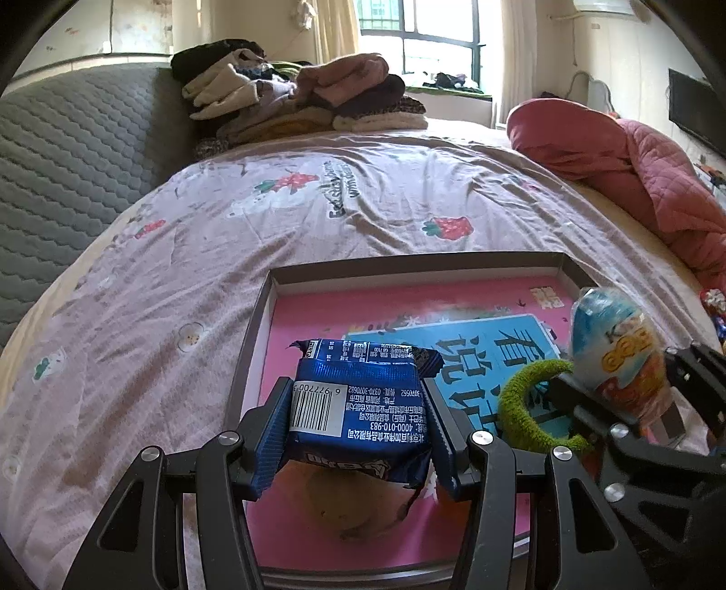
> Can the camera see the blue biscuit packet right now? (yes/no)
yes
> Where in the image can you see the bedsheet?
(227, 254)
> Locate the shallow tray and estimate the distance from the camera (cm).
(454, 266), 24cm
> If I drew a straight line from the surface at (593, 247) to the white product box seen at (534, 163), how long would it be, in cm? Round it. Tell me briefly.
The camera can't see the white product box from here.
